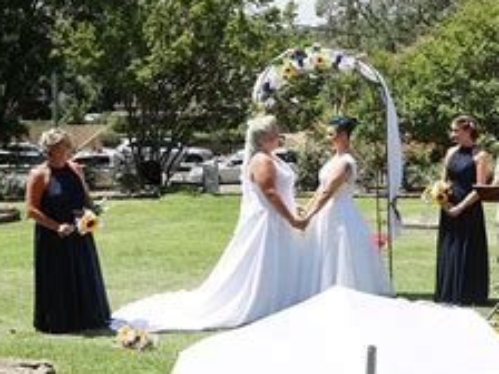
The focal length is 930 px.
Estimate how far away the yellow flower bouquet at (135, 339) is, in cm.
807.8
